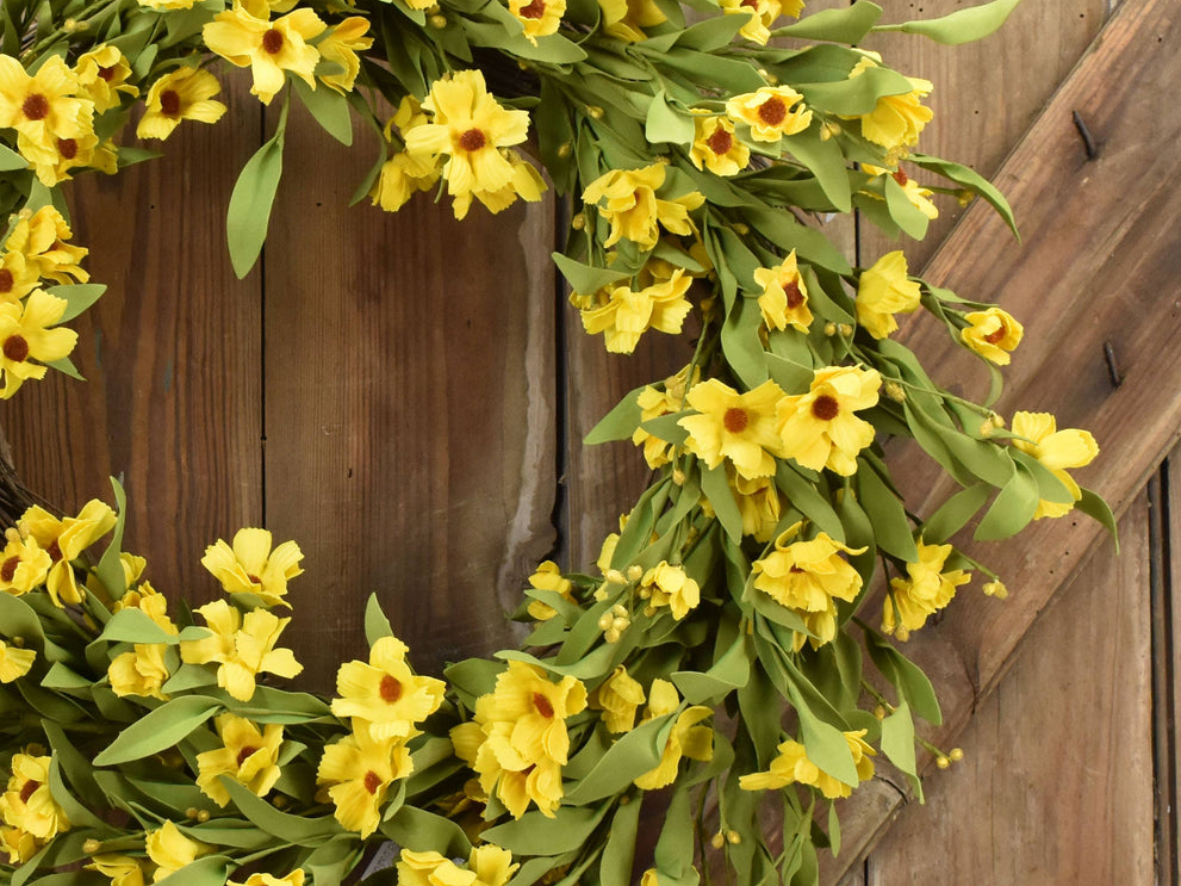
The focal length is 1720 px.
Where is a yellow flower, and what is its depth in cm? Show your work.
Location: (468, 136)
Opposite edges: (448, 74), (488, 192)
Apparent span = sqrt((488 - 448)^2 + (192 - 74)^2) = 125 px
Real span: about 4.8 cm
Depth = focal length * real span / apparent span = 1720 * 4.8 / 125 = 66.0 cm
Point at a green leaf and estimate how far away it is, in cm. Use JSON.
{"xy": [964, 22], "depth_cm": 66.4}
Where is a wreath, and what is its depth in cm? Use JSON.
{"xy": [453, 97], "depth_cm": 67.2}
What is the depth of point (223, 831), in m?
0.671
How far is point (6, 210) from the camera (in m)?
0.703
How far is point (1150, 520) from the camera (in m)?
0.828
